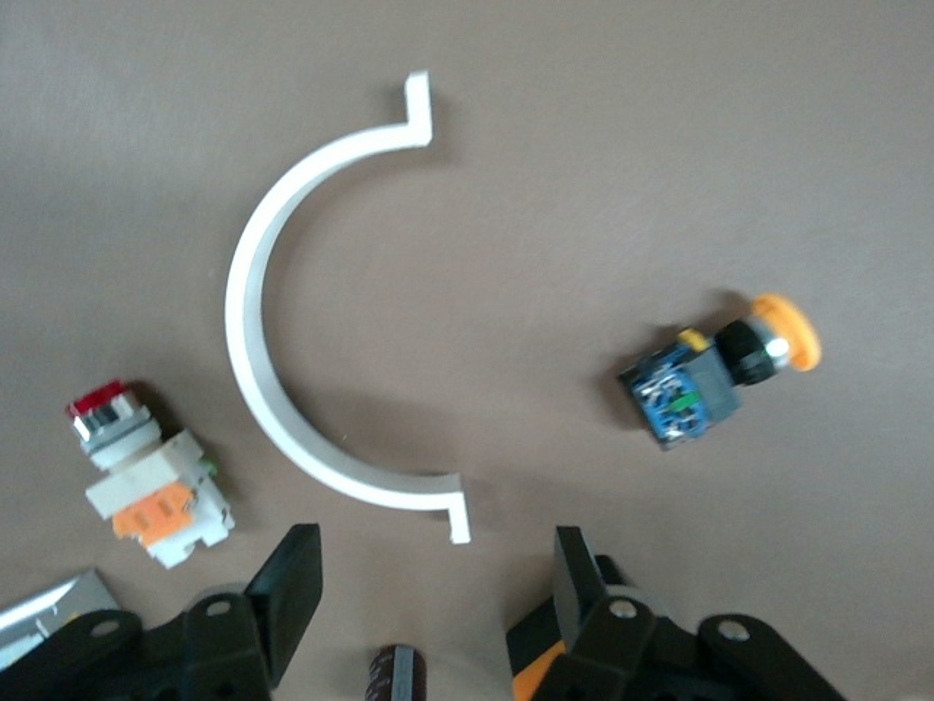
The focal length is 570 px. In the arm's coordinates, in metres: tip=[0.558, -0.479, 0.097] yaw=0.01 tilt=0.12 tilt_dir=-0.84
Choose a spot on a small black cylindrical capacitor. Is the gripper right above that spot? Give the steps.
Small black cylindrical capacitor: pixel (393, 675)
Spot straight below the gripper: (432, 447)
Error right in the image ≈ -0.022 m
Error up in the image ≈ -0.107 m
Image right, in the arm's axes = (cos(yaw), sin(yaw)) = (cos(0.01), sin(0.01)) = (1.000, 0.010)
Image up, in the arm's axes = (-sin(yaw), cos(yaw)) = (-0.010, 1.000)
Move = error right × image right + error up × image up = -0.022 × (1.000, 0.010) + (-0.107) × (-0.010, 1.000) = (-0.021, -0.107) m
Target = tip + move = (0.558, -0.479) + (-0.021, -0.107) = (0.537, -0.586) m
Distance to move = √((-0.021)² + (-0.107)²) = 0.109 m
Lined up (within 0.02 m)? 0.109 ≥ 0.02, so no
